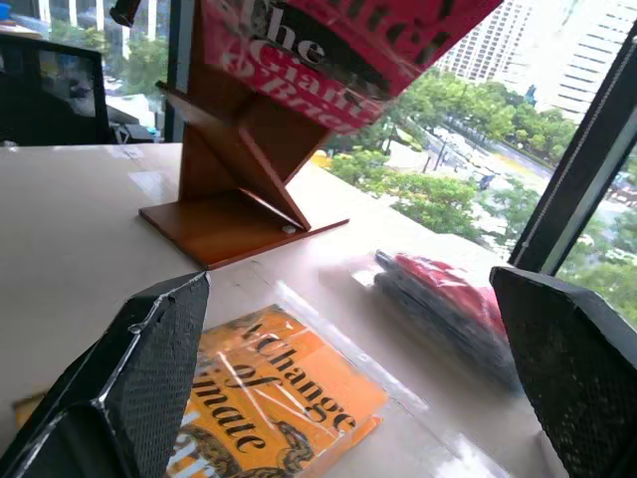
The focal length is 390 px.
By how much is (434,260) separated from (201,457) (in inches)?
13.00

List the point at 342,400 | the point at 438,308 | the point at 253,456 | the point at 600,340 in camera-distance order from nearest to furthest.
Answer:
the point at 600,340
the point at 253,456
the point at 342,400
the point at 438,308

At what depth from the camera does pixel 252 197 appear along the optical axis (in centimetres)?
65.5

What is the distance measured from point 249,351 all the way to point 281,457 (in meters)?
0.102

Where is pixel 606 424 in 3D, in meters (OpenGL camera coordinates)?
(0.046, -0.029, -0.061)

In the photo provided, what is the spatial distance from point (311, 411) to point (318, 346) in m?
0.076

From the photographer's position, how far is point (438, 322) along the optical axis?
415 millimetres

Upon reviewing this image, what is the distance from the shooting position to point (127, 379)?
0.201 feet

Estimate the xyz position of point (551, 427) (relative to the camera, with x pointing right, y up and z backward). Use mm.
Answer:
(46, -37, -75)

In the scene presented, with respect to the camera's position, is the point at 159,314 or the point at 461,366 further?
the point at 461,366

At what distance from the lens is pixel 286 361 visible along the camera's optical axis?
1.137 ft

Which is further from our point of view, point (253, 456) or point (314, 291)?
point (314, 291)

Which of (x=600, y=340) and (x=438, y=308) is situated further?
(x=438, y=308)

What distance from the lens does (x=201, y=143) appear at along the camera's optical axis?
1.781 ft

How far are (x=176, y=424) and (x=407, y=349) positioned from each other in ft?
1.180

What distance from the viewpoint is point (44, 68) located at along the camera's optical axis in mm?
938

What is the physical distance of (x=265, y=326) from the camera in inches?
15.17

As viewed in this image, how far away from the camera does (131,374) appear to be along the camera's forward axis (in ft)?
0.204

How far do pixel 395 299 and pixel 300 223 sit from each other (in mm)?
197

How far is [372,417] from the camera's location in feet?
1.064

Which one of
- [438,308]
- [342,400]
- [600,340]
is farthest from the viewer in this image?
[438,308]

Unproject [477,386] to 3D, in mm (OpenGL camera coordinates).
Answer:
(158, -143, -376)

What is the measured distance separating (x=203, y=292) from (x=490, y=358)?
358 millimetres
